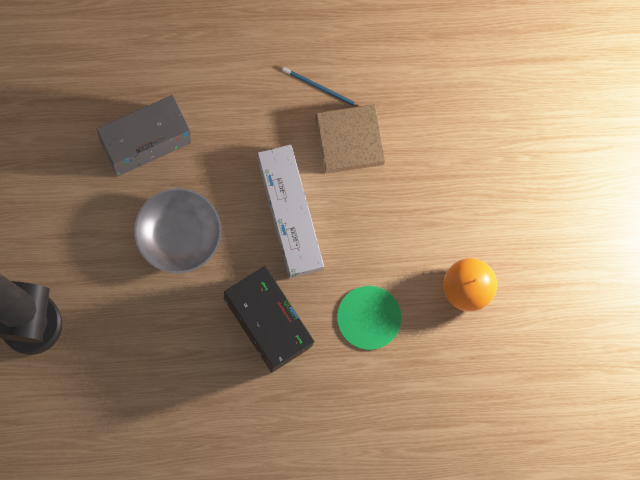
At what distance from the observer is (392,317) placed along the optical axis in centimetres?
237.1

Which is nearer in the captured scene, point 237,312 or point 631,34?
point 237,312

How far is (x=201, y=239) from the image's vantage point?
7.782 ft

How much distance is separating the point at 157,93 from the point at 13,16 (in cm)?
24.6

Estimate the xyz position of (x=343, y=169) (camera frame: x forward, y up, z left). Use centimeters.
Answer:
(239.8, 10.5, -3.5)

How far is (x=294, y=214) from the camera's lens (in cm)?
235.9

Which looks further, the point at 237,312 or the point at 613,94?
the point at 613,94

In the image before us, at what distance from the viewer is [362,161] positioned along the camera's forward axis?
238.5cm

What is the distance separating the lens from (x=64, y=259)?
7.735ft

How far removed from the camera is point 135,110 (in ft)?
7.89

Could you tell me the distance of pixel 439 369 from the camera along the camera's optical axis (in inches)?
93.15

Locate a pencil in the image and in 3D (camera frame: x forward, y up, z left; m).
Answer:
[319,86], at (2.425, 0.231, 0.001)

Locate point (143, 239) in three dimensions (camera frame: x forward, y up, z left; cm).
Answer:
(235.2, 0.1, 25.7)

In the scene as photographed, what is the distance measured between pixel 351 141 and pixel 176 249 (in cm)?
30.4

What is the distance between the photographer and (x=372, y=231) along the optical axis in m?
2.40

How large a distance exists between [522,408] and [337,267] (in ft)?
1.12

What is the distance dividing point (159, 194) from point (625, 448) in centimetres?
77.7
